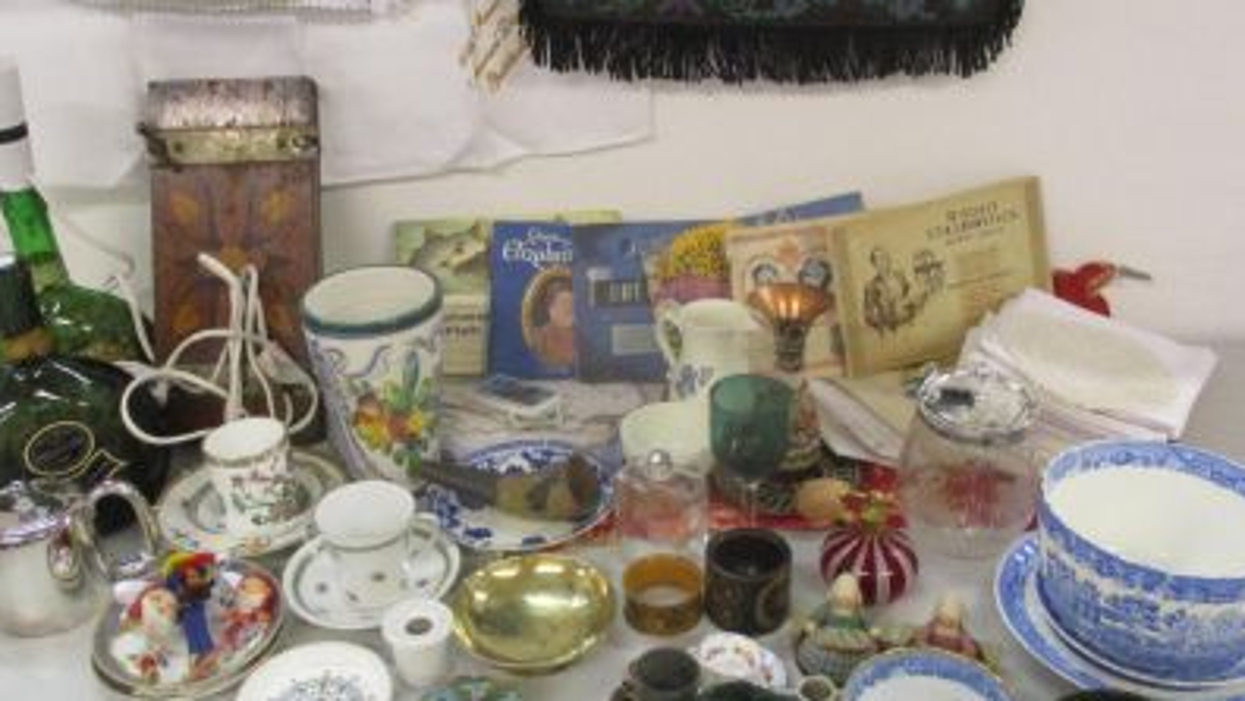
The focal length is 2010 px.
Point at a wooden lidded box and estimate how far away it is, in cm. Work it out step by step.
Pixel: (234, 202)
Opposite edges: (212, 363), (237, 80)
Size in the image = sqrt((237 - 212)^2 + (363 - 80)^2) = 284 px
Actual size ≈ 28.1 cm
Distance = focal length * actual size / size in the image = 2010 * 28.1 / 284 = 198.9 cm
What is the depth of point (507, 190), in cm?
208.2
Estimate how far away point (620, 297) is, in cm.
207.8
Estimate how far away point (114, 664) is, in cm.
177.0
